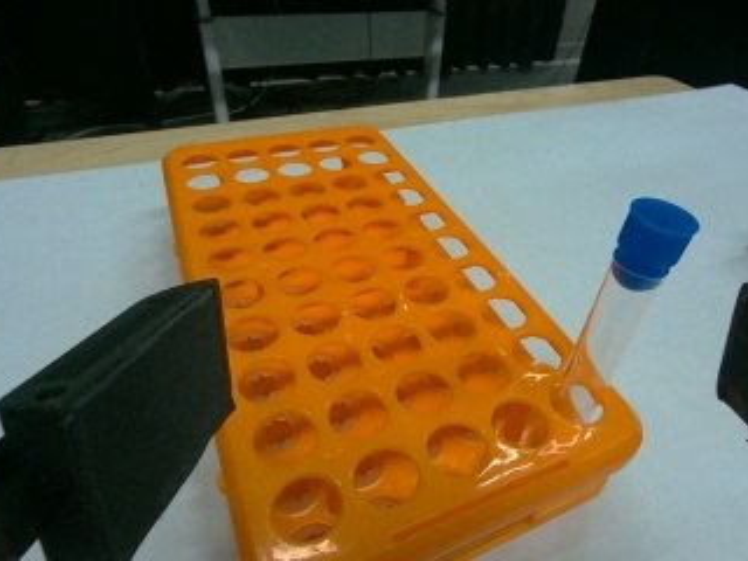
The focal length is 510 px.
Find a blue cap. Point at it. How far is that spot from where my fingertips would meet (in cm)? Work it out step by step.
Where the fingertips would meet: pixel (469, 315), depth ≈ 11.4 cm
Blue cap: pixel (660, 227), depth ≈ 11.9 cm
Ahead = object depth - fingertip depth = 11.9 - 11.4 = 0.5 cm
Right of the fingertips ≈ 4.5 cm
Down from the fingertips ≈ -2.0 cm
Distance = √(ahead² + right² + down²) = √(0.5² + 4.5² + (-2.0)²) = 4.9 cm
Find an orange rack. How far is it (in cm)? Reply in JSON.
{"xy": [405, 449], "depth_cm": 14.9}
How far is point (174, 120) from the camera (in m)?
1.813
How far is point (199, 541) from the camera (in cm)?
17.0
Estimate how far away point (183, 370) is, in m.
0.074
